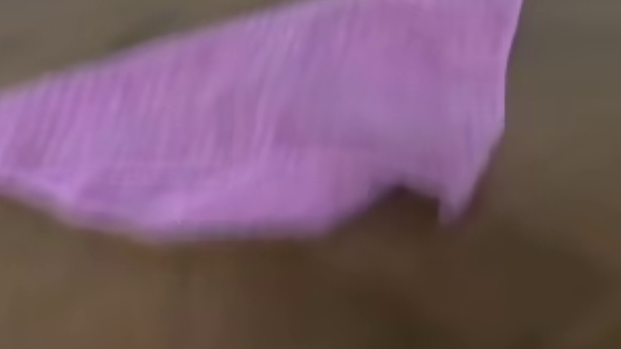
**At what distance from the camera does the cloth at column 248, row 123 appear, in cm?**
33.1 centimetres

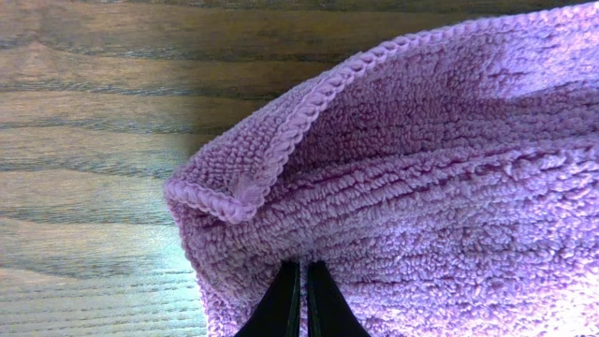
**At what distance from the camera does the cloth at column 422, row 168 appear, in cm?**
7.6 centimetres

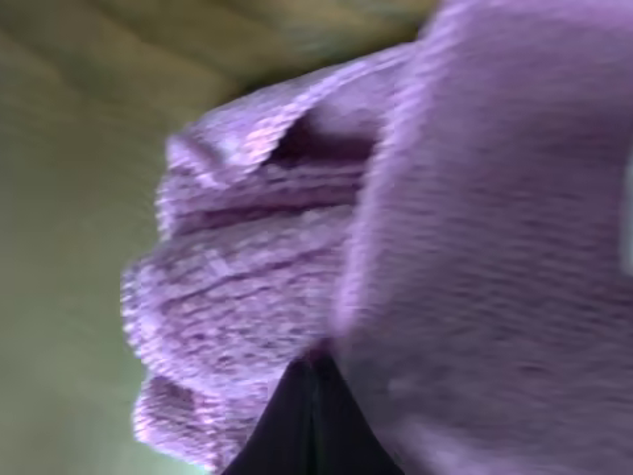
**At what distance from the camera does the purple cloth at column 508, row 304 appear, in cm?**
7.2 centimetres

